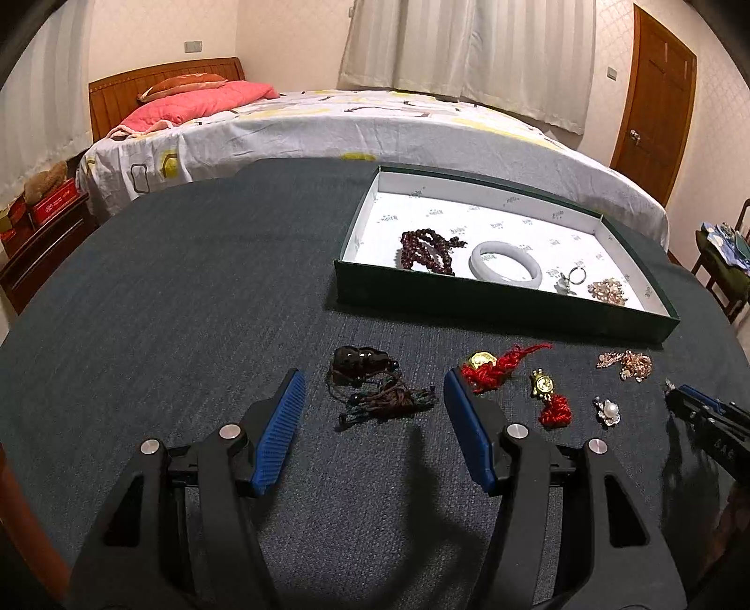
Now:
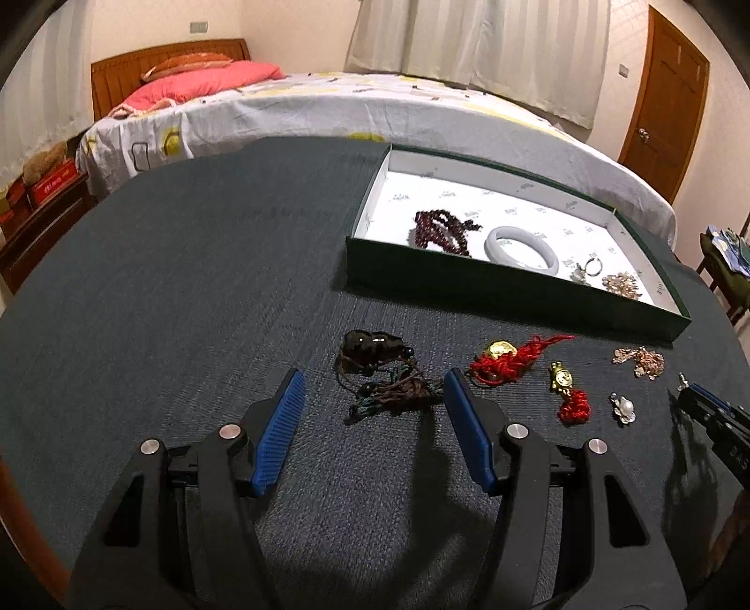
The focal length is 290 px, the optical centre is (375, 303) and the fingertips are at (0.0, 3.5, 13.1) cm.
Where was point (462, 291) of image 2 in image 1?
[445, 306]
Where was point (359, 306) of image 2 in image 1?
[349, 324]
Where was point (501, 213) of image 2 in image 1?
[487, 228]
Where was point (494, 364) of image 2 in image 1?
[474, 374]
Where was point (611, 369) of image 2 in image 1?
[595, 373]
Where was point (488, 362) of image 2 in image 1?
[468, 372]
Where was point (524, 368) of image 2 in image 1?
[504, 376]
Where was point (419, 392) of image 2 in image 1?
[402, 401]
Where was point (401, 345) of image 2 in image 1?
[386, 358]
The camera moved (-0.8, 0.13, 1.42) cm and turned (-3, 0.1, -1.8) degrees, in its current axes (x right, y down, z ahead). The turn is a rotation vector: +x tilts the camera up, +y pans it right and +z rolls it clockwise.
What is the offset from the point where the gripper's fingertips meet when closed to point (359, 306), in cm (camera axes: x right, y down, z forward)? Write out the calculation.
Match in image 1: (349, 324)
Lens distortion: small
With the camera's turn undone = (349, 324) rotated by (3, -0.1, 1.8) degrees = (348, 308)
Disparity in x = 348 − 359 = -11 px
Pixels from centre = 348 − 375 = -27 px
Depth = (focal length × move right − pixels from centre × move ahead) ÷ disparity = (290 × (-0.8) − (-27) × 1.42) ÷ (-11) = (-232 − (-38.34)) ÷ (-11) = -193.66 ÷ (-11) = 17.6 cm
Right of the camera = (x − centre x) × depth ÷ focal length = (359 − 375) × 17.6 ÷ 290 = -1.0 cm
Down from the camera = (y − centre y) × depth ÷ focal length = (306 − 303) × 17.6 ÷ 290 = 0.2 cm
From the fingertips = (right, down, depth) − fingertips = (-1.0, 0.2, 17.6) − (0.0, 3.5, 13.1) = (-1.0, -3.3, 4.5) cm
Would closing now pinch that exact spot? no
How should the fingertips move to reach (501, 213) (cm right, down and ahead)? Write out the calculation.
Match in image 1: (487, 228)
Lens distortion: too large to triangulate
Estimated depth ≈ 27.5 cm
Right of the camera ≈ 13.3 cm
Down from the camera ≈ -9.5 cm
From the fingertips = (right, down, depth) − fingertips = (13.3, -9.5, 27.5) − (0.0, 3.5, 13.1) = (13.3, -13.0, 14.4) cm
Would closing now pinch that exact spot? no
